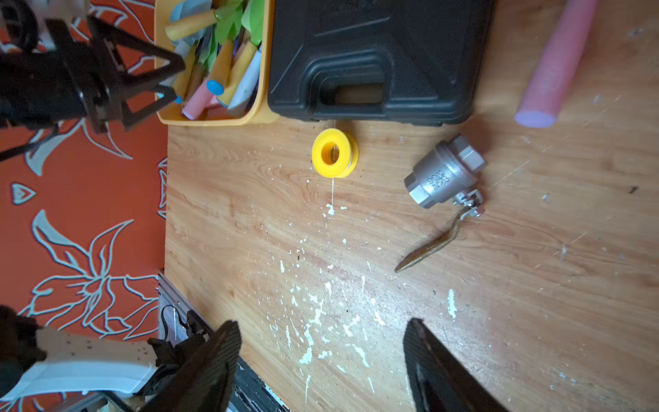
- What planar move lines the claw up with the pink handle @ (539, 109), no forward motion?
A) 158 millimetres right; 68 millimetres up
B) 158 millimetres left; 68 millimetres up
C) 158 millimetres left; 68 millimetres down
D) 158 millimetres right; 68 millimetres down
- A) 158 millimetres right; 68 millimetres up
- With depth held fixed, what translation aligns the gripper with the black case @ (410, 46)?
A) 72 millimetres right; 110 millimetres up
B) 72 millimetres left; 110 millimetres up
C) 72 millimetres left; 110 millimetres down
D) 72 millimetres right; 110 millimetres down
- A) 72 millimetres right; 110 millimetres up
